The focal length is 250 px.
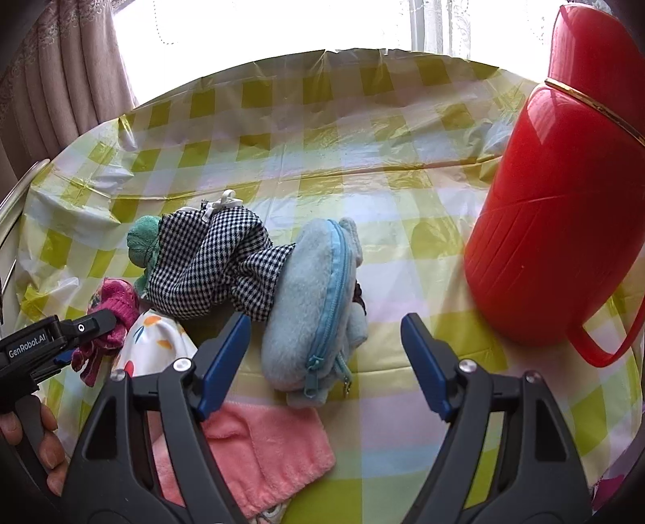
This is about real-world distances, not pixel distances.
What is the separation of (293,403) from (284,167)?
310 mm

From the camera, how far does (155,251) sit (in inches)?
7.26

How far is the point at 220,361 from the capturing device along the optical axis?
0.077m

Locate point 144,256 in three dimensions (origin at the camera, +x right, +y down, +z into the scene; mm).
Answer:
(-165, 6, 183)

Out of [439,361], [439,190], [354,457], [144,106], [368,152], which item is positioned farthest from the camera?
[144,106]

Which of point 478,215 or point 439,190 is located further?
point 439,190

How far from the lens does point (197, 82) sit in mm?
356

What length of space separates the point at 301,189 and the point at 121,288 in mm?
237

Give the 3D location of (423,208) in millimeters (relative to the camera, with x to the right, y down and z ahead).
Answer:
(107, -47, 255)

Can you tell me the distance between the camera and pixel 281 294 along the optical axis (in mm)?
143

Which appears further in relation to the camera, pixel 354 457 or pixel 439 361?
pixel 354 457

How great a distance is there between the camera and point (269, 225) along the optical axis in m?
0.263

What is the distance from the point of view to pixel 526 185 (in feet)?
0.329

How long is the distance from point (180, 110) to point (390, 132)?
0.398m

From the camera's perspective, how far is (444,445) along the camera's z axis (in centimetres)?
4.4

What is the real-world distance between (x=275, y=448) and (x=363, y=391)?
6.7 centimetres

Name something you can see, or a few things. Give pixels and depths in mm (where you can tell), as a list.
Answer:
- pale blue zip pouch (318, 310): 115 mm
- pink cloth (262, 451): 104 mm
- red flask (564, 193)
- desk (322, 133): 375 mm
- black-and-white checked cloth (210, 265): 153 mm

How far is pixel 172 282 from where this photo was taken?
15.8cm
